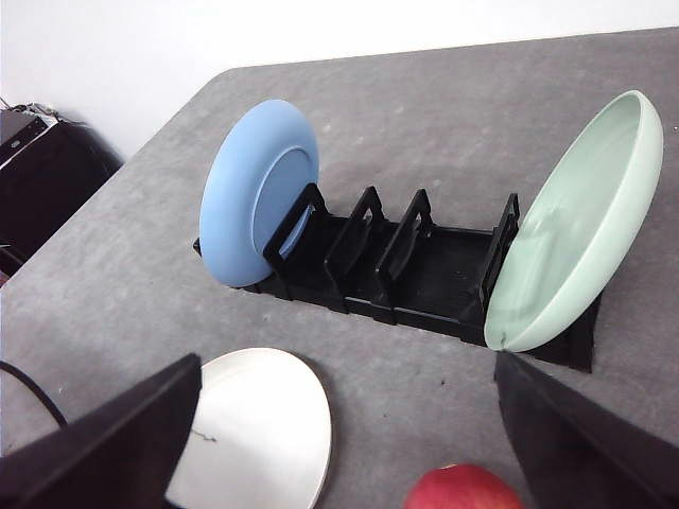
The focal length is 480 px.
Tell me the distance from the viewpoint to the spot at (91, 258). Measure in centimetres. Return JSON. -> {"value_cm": 75}
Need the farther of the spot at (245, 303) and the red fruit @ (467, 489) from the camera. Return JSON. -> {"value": "spot at (245, 303)"}
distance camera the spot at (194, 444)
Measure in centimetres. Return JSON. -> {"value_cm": 45}
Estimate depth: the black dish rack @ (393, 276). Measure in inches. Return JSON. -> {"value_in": 18}
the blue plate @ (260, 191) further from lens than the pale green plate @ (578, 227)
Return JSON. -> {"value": true}
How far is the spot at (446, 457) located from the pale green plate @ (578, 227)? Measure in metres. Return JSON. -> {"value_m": 0.21}
